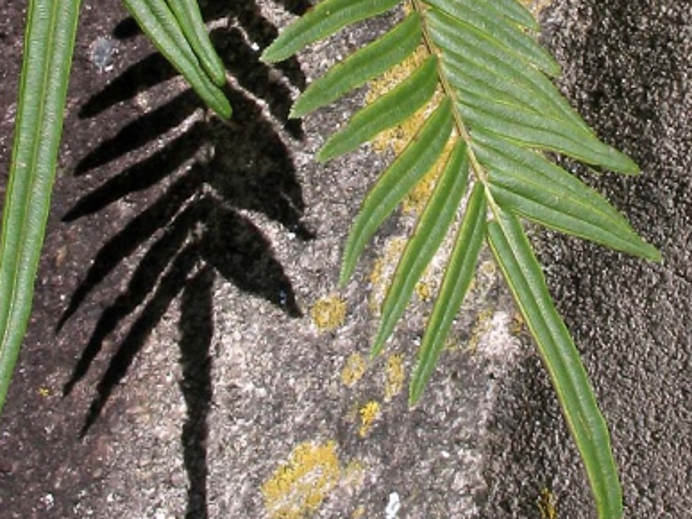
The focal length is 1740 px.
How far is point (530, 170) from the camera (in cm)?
28.5
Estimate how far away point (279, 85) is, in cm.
33.3
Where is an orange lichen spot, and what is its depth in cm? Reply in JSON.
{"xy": [303, 482], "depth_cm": 37.1}
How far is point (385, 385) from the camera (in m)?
0.373
